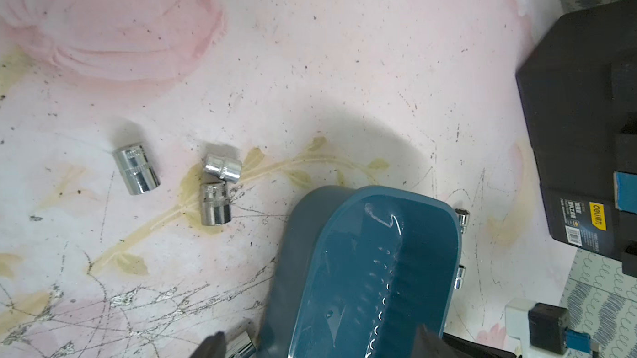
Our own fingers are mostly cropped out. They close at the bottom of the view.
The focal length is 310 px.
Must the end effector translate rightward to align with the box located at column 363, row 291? Yes.
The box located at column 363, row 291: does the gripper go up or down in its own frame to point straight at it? Down.
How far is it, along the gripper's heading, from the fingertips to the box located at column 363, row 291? Approx. 16.8 centimeters.
